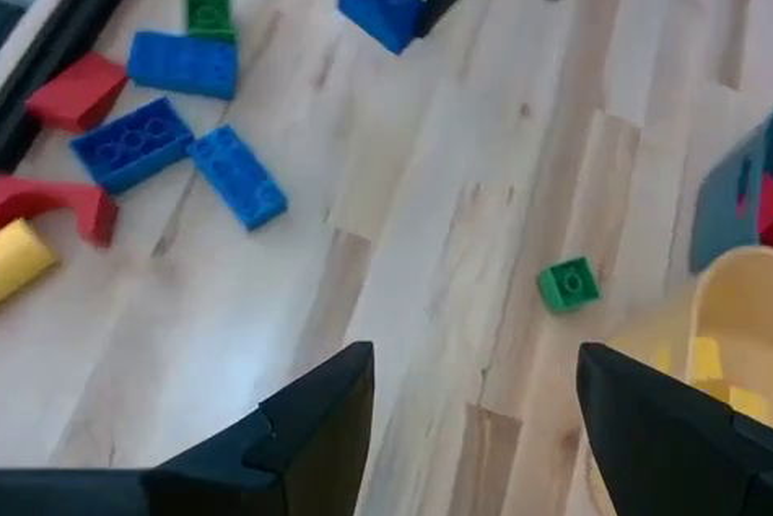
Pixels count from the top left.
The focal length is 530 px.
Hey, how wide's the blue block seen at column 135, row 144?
3.8cm
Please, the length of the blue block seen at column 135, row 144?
6.3cm
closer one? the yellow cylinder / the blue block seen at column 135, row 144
the yellow cylinder
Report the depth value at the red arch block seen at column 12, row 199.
29.2cm
